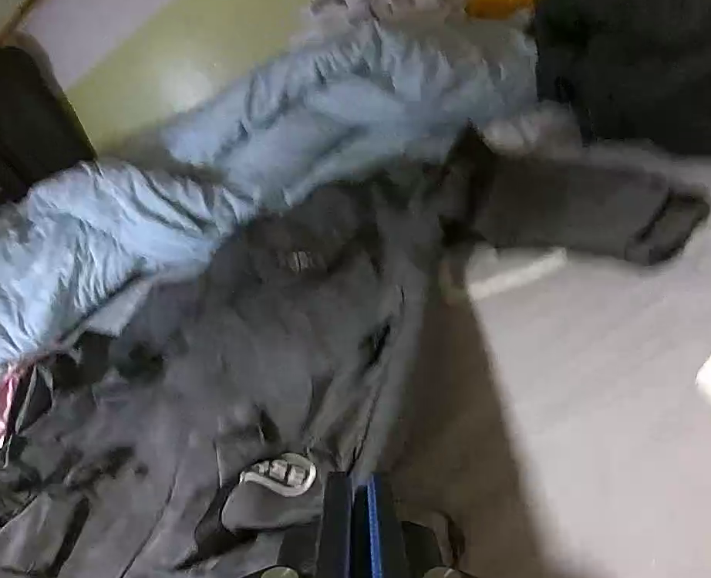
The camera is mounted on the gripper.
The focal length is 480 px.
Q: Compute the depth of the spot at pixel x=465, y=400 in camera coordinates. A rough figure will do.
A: ~29 centimeters.
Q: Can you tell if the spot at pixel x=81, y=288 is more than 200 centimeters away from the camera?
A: No.
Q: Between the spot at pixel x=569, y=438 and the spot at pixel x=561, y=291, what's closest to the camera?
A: The spot at pixel x=569, y=438.
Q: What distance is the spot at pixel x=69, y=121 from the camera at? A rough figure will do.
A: ~113 centimeters.
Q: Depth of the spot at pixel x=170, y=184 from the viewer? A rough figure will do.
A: ~82 centimeters.
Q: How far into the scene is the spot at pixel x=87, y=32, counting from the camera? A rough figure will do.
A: ~101 centimeters.
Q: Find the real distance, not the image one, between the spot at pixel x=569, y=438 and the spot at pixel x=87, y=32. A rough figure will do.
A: ~139 centimeters.
